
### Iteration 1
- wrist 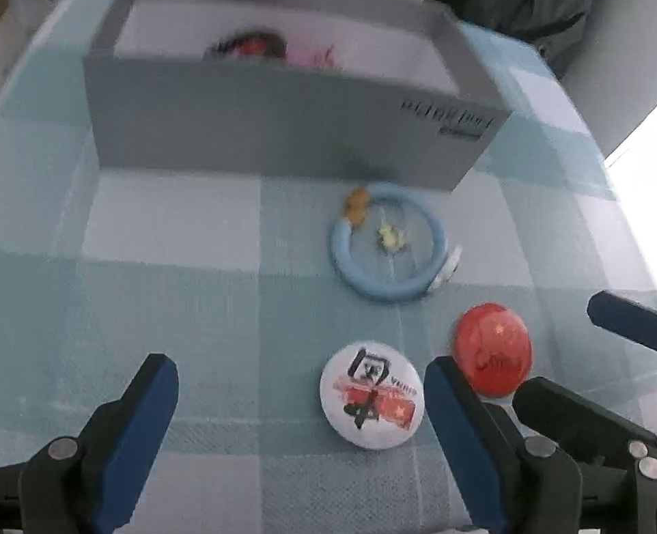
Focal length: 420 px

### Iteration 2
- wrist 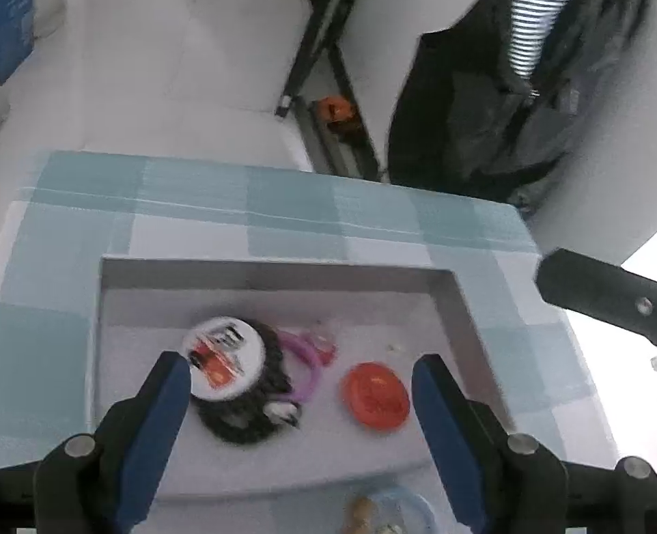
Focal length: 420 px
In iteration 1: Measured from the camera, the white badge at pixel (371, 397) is fifteen centimetres away.
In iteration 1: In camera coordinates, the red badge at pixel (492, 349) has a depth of seventeen centimetres.
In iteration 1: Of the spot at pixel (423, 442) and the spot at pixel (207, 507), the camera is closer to the spot at pixel (207, 507).
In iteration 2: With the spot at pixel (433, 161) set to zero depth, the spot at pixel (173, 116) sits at forty-five centimetres.
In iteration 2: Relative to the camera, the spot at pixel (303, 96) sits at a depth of one hundred seventeen centimetres.
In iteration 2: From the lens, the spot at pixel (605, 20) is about thirty-two centimetres away.
